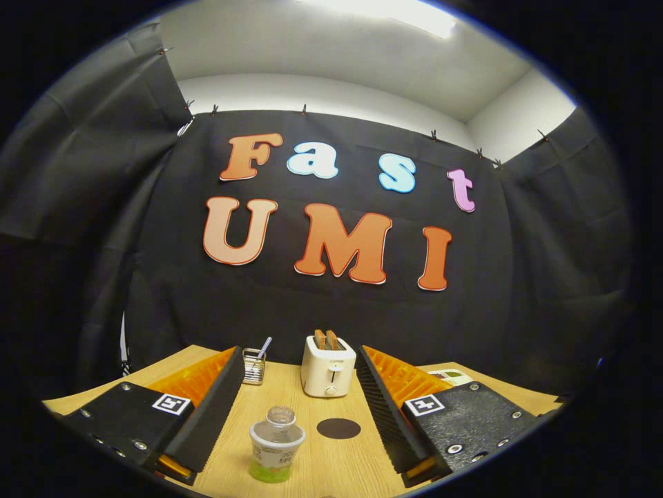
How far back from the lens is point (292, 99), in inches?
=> 67
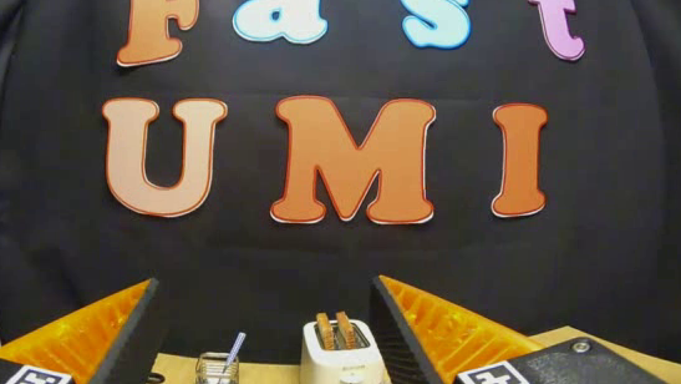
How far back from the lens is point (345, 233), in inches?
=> 33
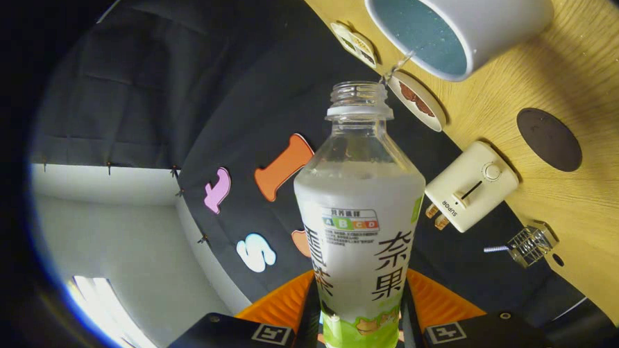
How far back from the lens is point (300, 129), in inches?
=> 33
